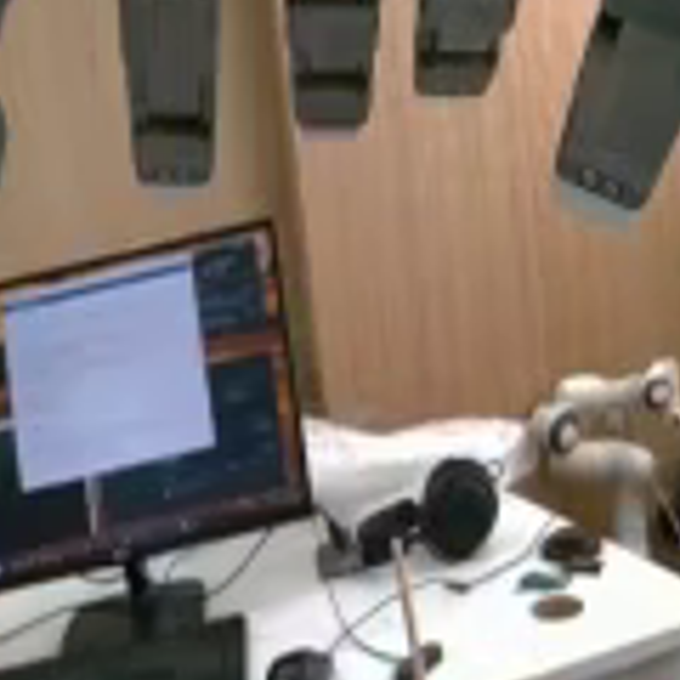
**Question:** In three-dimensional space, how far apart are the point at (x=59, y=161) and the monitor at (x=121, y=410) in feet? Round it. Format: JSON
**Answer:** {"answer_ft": 6}

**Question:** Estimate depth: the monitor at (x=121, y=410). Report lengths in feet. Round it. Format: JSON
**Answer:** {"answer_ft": 3}

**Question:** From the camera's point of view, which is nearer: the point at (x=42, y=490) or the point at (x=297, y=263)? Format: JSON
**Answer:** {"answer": "point at (x=42, y=490)"}

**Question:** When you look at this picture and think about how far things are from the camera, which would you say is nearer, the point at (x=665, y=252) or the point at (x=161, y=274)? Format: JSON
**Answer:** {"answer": "point at (x=161, y=274)"}

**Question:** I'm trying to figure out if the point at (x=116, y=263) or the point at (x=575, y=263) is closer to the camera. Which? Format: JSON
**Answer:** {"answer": "point at (x=116, y=263)"}

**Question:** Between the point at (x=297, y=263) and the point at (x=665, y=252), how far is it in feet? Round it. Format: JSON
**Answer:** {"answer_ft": 5}

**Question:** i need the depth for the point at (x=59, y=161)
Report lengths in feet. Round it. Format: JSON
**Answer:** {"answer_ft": 9}

